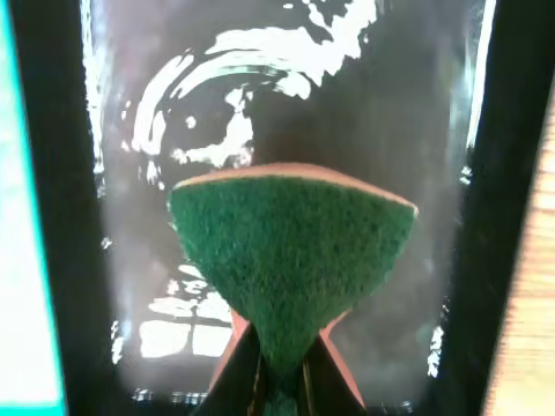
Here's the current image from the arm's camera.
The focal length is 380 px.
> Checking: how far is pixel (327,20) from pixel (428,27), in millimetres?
43 mm
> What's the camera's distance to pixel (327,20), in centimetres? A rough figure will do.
16 cm
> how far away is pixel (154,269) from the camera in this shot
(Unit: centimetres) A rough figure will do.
19 cm
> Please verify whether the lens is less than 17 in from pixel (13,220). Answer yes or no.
yes
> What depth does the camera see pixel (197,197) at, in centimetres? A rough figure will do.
9 cm
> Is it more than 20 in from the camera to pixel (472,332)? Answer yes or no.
no
